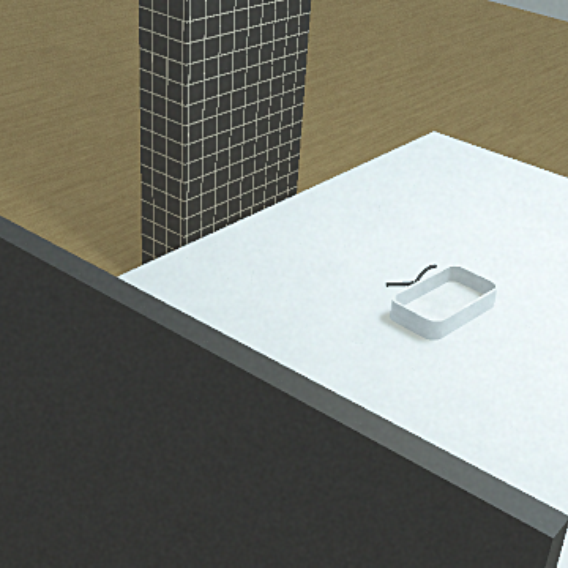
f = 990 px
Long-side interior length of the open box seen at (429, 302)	128 mm
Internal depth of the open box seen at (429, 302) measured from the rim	22 mm
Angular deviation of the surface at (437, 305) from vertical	90°
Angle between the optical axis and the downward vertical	60°
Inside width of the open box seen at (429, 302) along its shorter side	67 mm
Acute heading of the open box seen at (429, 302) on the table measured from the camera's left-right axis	45°
